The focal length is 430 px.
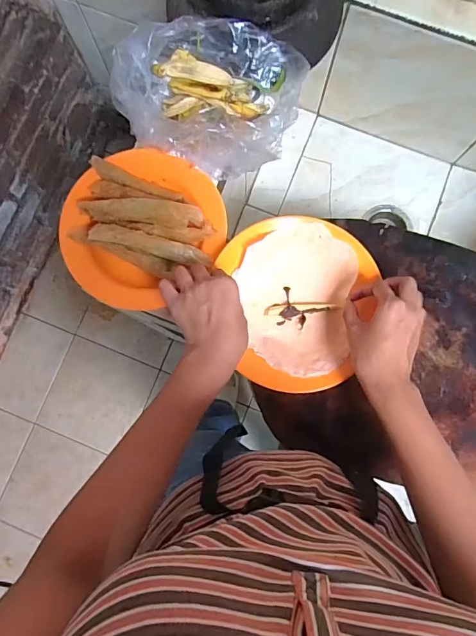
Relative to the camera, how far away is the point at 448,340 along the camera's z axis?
1.784 ft

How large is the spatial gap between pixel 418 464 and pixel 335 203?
61.5 centimetres

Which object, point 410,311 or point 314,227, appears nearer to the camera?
point 410,311

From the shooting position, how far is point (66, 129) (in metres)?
1.242

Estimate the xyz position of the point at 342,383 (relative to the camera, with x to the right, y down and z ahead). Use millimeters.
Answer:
(124, 77, 514)

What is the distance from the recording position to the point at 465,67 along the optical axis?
2.188 ft

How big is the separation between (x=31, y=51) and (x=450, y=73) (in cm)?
91.5

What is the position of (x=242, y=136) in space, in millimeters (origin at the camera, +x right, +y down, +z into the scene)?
(5, -224, 535)

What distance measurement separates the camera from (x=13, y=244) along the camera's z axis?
1202mm

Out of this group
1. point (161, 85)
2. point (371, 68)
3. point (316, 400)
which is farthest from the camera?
point (371, 68)

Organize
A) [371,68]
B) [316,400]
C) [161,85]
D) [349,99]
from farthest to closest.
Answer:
[349,99], [371,68], [161,85], [316,400]

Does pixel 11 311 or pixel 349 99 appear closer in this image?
pixel 349 99

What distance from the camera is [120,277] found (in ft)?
1.890

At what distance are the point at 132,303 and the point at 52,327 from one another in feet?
2.925

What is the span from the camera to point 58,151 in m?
1.244

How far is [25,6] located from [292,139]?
687 mm

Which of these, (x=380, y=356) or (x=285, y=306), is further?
(x=285, y=306)

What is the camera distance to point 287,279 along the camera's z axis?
0.552 m

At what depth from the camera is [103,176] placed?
1.880 feet

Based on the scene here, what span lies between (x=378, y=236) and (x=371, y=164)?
0.401 metres

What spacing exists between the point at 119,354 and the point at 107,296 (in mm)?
787

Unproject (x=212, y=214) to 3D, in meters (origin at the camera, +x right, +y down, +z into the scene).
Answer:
(-0.035, -0.137, 0.577)

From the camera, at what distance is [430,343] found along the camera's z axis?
54.4 centimetres
